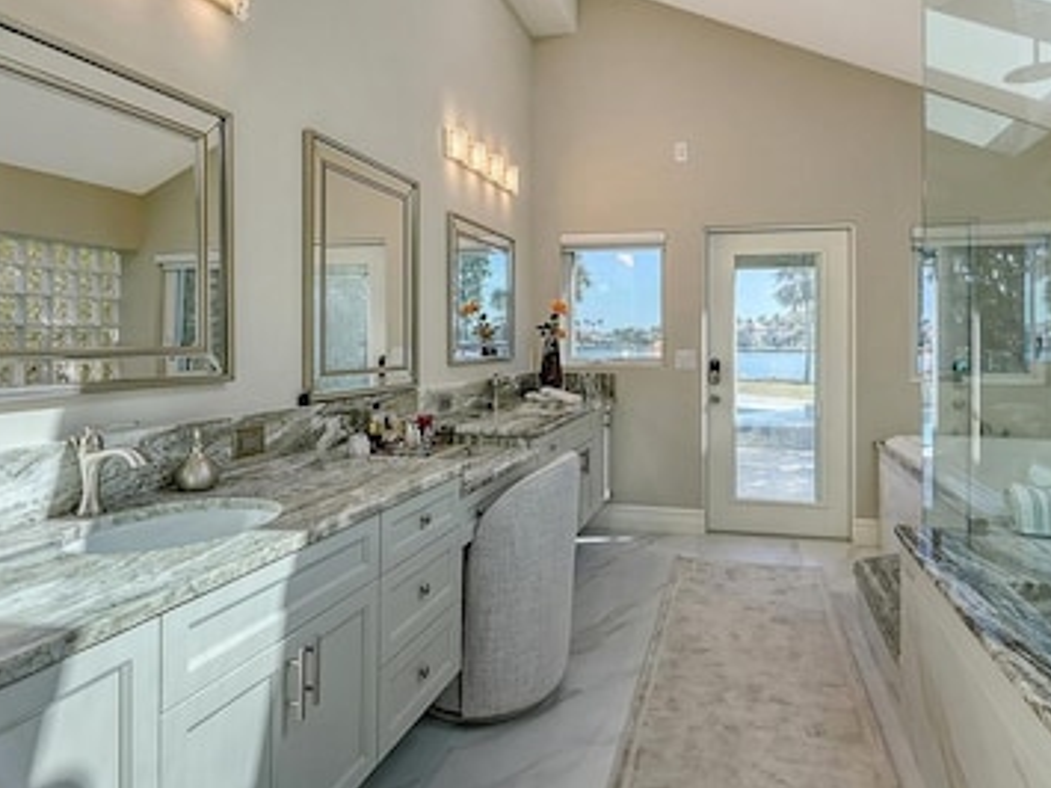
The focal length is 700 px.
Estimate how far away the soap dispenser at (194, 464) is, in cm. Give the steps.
Edge pixels: (201, 431), (175, 488)
True span ≈ 15.6 cm
Span in pixels = √((201 − 175)² + (488 − 431)²) = 63 px
Distance = focal length × true span ÷ span in pixels = 700 × 15.6 ÷ 63 = 173.3 cm
